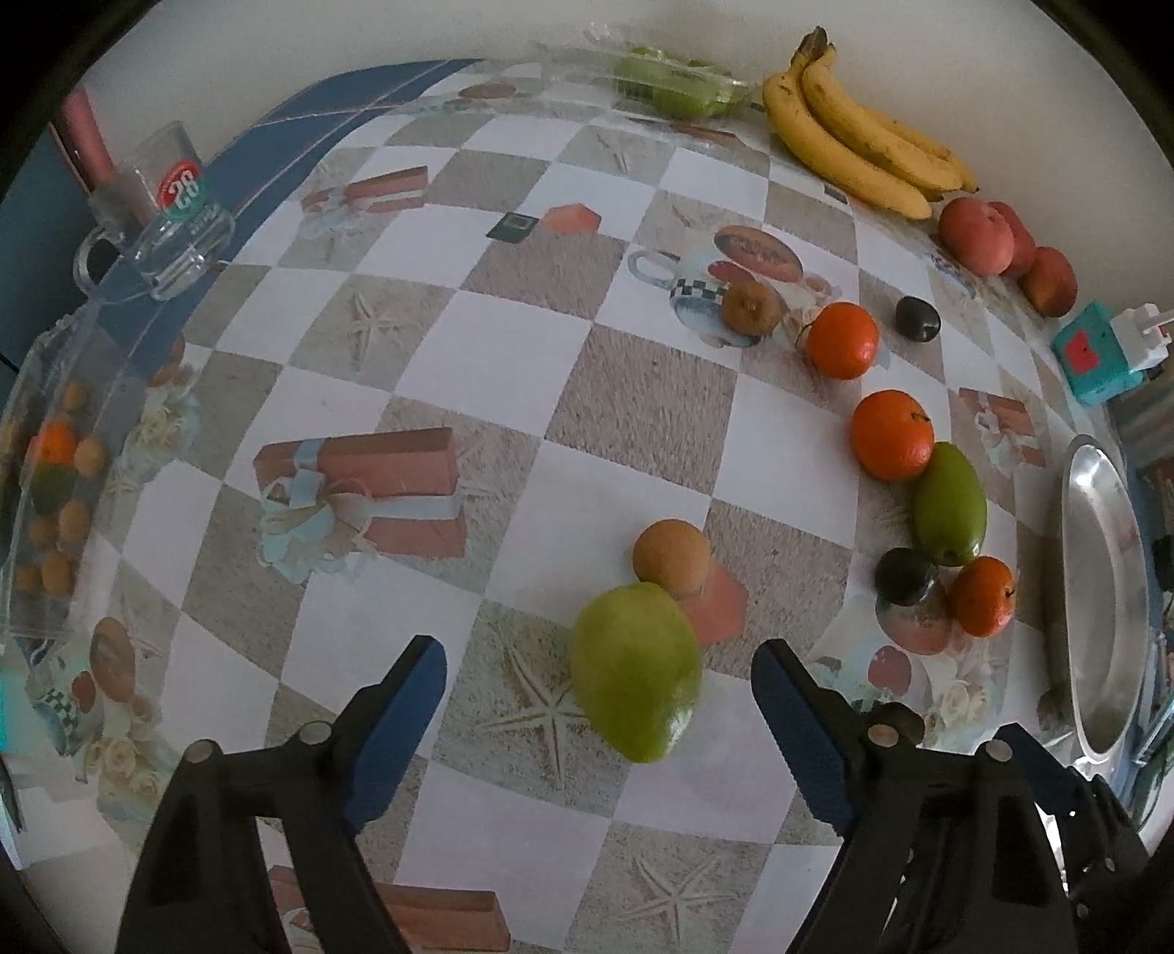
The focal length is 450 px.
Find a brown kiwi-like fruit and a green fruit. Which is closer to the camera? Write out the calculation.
Brown kiwi-like fruit: pixel (752, 310), depth ≈ 17.2 cm
Green fruit: pixel (633, 647), depth ≈ 11.7 cm
Depths: 11.7 < 17.2
Closer: green fruit
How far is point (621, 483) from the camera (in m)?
0.165
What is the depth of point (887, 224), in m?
0.238
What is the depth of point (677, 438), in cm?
17.1
